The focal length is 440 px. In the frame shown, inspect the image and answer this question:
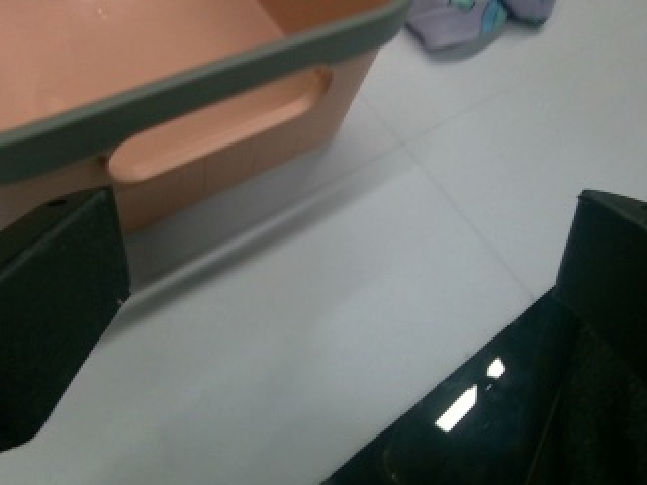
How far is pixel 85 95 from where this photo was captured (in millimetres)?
214

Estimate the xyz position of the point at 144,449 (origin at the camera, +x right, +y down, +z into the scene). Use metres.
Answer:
(-0.066, 0.076, 0.159)

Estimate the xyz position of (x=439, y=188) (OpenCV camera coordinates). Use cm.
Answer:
(6.2, -2.9, 23.7)

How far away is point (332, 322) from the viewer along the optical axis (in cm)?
19.4

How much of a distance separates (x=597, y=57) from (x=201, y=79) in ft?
1.028

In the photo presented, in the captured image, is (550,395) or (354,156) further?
(354,156)

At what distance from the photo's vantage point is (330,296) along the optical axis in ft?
0.651

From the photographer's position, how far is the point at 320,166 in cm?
22.7

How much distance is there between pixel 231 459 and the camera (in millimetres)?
163

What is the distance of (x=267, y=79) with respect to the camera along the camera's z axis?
0.140m

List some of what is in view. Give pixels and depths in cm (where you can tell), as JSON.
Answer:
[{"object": "cloth", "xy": [466, 19]}, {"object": "bin", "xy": [189, 112], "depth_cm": 12.9}]

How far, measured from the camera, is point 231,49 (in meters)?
0.246

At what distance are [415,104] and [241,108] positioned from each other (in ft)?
0.335

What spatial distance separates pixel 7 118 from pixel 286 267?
0.149 metres

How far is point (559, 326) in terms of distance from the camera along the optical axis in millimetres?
217

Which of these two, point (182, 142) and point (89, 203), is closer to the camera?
point (89, 203)

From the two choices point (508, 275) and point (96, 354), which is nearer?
point (96, 354)

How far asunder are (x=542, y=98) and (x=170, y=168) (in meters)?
0.244
